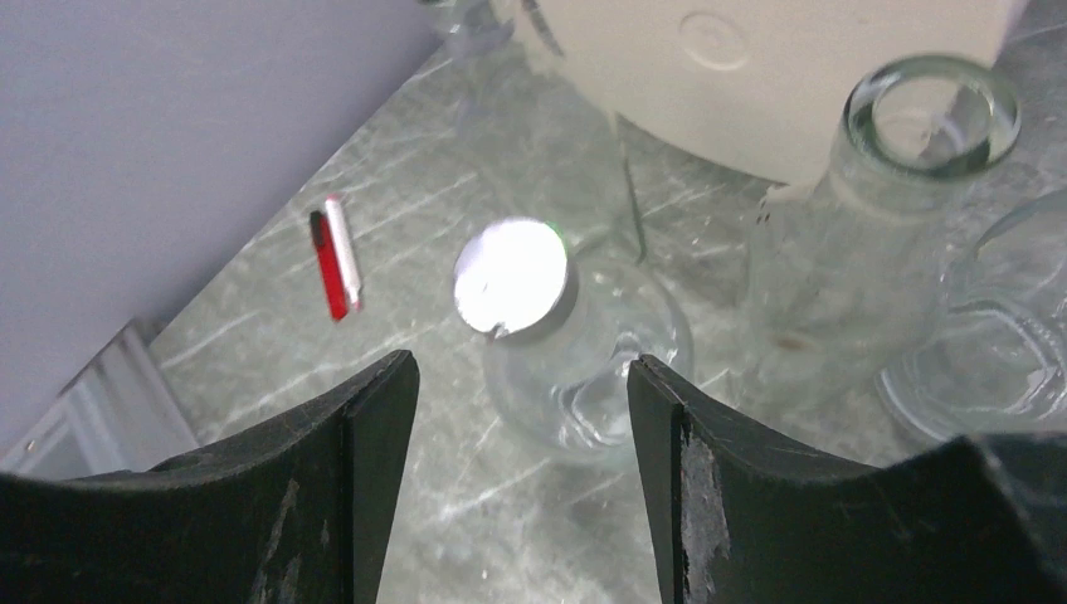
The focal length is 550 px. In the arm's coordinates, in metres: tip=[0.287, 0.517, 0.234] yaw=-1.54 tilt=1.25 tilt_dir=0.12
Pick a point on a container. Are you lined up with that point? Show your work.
Container: at (780, 50)
Where the gripper would land if it went straight down: (629, 448)
Error right in the picture ≈ 0.098 m
Error up in the picture ≈ 0.159 m
Picture right, in the arm's axes = (cos(yaw), sin(yaw)) = (cos(-1.54), sin(-1.54)) = (0.031, -1.000)
Picture up, in the arm's axes = (-sin(yaw), cos(yaw)) = (1.000, 0.031)
Move = error right * picture right + error up * picture up = 0.098 * (0.031, -1.000) + 0.159 * (1.000, 0.031) = (0.162, -0.093) m
Goal = tip + move = (0.287, 0.517) + (0.162, -0.093) = (0.449, 0.424) m
Distance to move = sqrt(0.162^2 + (-0.093)^2) = 0.187 m
Lined up (within 0.02 m)? 0.187 >= 0.02, so no
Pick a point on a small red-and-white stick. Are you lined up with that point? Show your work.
Small red-and-white stick: at (344, 249)
Where the gripper would land if it went straight down: (629, 448)
Error right in the picture ≈ -0.223 m
Error up in the picture ≈ 0.164 m
Picture right, in the arm's axes = (cos(yaw), sin(yaw)) = (cos(-1.54), sin(-1.54)) = (0.031, -1.000)
Picture up, in the arm's axes = (-sin(yaw), cos(yaw)) = (1.000, 0.031)
Move = error right * picture right + error up * picture up = -0.223 * (0.031, -1.000) + 0.164 * (1.000, 0.031) = (0.157, 0.228) m
Goal = tip + move = (0.287, 0.517) + (0.157, 0.228) = (0.444, 0.745) m
Distance to move = sqrt(0.157^2 + 0.228^2) = 0.277 m
Lined up (within 0.02 m)? 0.277 >= 0.02, so no
